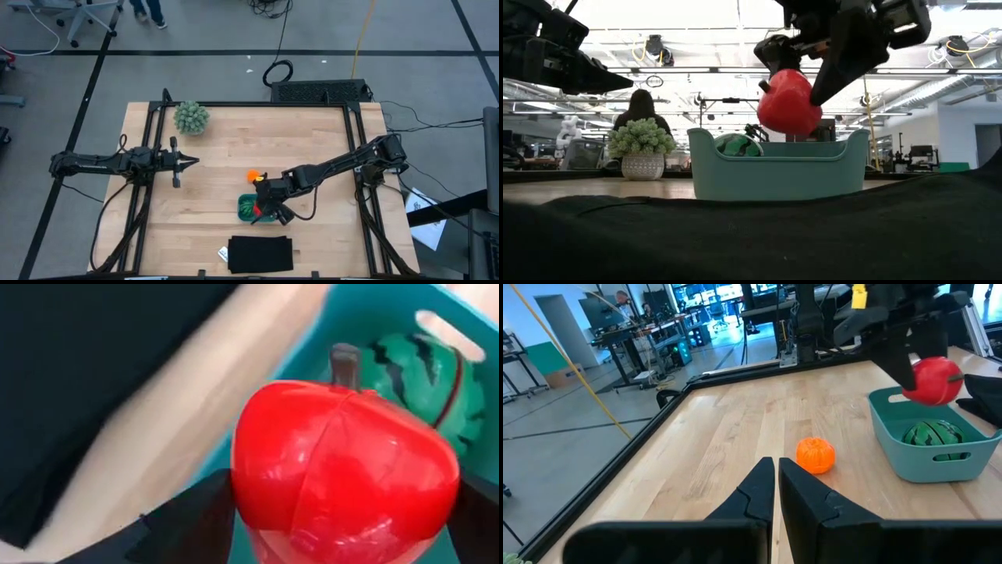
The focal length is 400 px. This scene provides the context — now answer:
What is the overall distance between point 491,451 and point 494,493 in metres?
0.084

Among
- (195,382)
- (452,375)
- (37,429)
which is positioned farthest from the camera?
(195,382)

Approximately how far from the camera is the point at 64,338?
0.632 feet

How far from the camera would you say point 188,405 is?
0.201 meters

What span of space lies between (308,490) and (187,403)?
13.4 cm

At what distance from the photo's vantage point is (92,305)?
7.71 inches

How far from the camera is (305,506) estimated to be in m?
0.076

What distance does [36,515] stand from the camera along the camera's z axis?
0.185 meters

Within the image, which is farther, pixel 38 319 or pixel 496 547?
pixel 38 319

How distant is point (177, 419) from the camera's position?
0.200 m

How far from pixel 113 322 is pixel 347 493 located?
0.158 m

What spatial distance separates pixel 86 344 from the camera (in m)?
0.192

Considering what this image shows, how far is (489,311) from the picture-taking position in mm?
206

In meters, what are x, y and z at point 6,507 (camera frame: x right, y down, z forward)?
(-0.097, 0.034, 0.175)

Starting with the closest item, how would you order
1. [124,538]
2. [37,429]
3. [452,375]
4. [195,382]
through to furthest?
[124,538] < [452,375] < [37,429] < [195,382]

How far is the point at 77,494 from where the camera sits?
19.4 centimetres

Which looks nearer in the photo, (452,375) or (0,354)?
(452,375)

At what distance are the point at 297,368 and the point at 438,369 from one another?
5.9cm

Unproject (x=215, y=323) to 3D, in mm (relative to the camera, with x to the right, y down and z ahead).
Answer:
(-17, -52, 208)

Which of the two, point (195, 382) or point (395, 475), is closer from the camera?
point (395, 475)

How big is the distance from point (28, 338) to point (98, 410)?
1.83 inches

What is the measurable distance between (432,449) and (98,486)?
160 millimetres

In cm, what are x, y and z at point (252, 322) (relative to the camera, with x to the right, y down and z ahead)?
(0.2, -5.3, 20.8)
